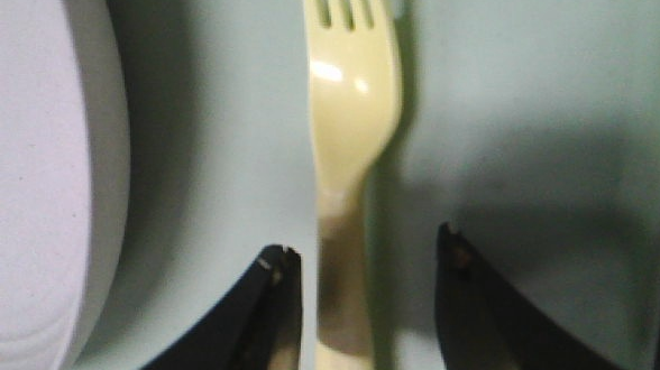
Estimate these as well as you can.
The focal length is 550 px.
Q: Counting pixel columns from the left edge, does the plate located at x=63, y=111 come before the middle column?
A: yes
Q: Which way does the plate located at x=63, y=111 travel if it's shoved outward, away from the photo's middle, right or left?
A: left
